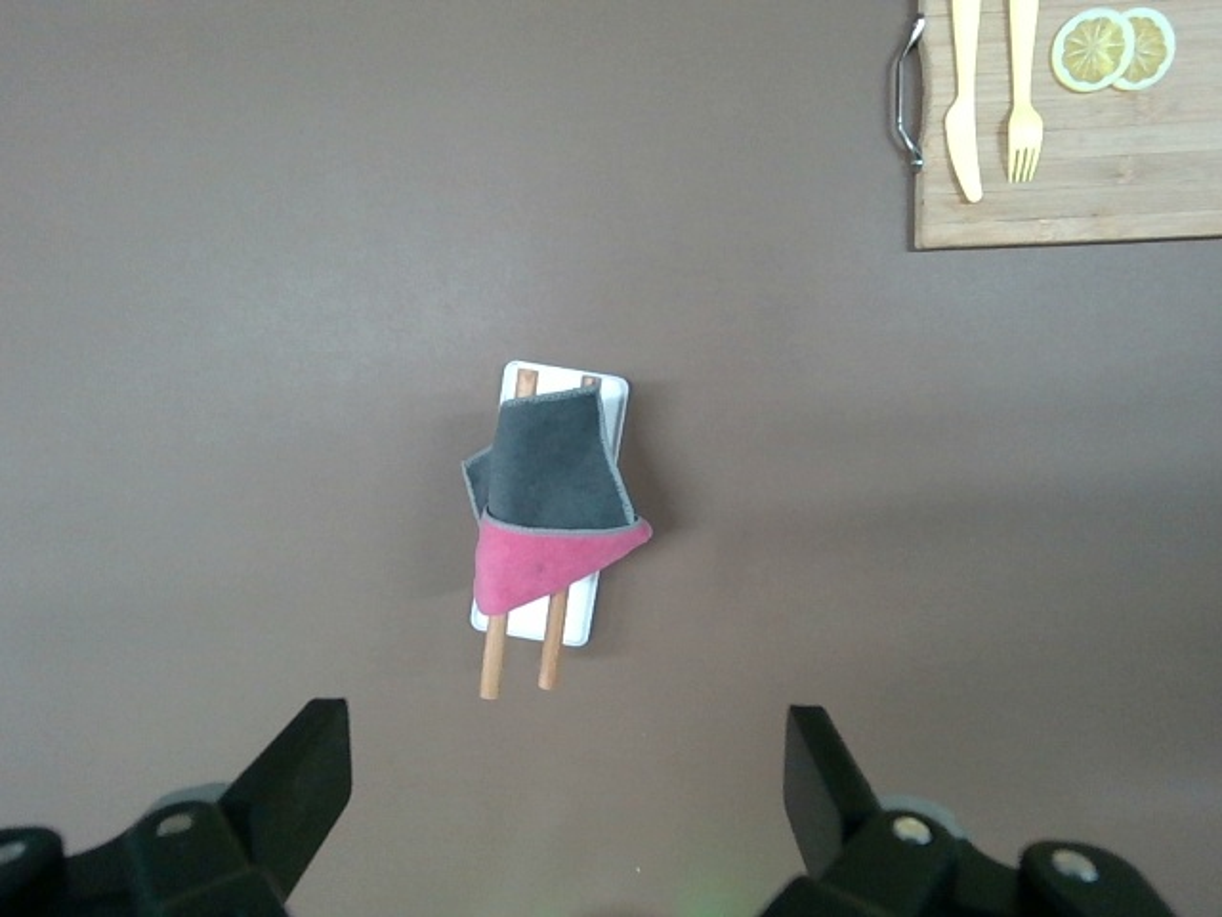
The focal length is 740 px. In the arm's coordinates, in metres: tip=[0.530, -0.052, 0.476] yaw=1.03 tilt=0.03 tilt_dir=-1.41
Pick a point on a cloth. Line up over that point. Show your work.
Cloth: at (552, 493)
Spot straight below the gripper: (616, 497)
Offset right in the image ≈ -0.044 m
Offset up in the image ≈ 0.005 m
Image right, in the arm's axes = (cos(yaw), sin(yaw)) = (cos(1.03), sin(1.03)) = (0.515, 0.857)
Image up, in the arm's axes = (-sin(yaw), cos(yaw)) = (-0.857, 0.515)
Move = offset right × image right + offset up × image up = -0.044 × (0.515, 0.857) + 0.005 × (-0.857, 0.515) = (-0.027, -0.035) m
Target = tip + move = (0.530, -0.052) + (-0.027, -0.035) = (0.503, -0.087) m
Distance to move = √((-0.027)² + (-0.035)²) = 0.044 m
Lined up already (within 0.02 m)? 0.044 ≥ 0.02, so no
